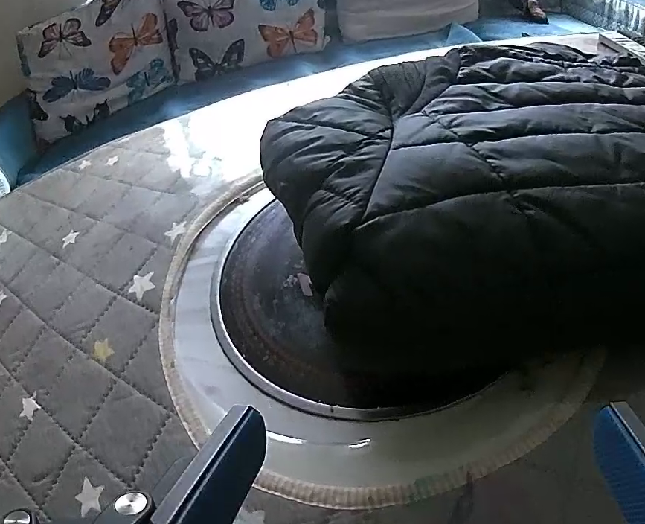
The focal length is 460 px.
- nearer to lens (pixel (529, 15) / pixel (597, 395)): Pixel (597, 395)
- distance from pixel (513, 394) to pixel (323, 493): 5.3 inches
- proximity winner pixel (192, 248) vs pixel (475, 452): Pixel (475, 452)
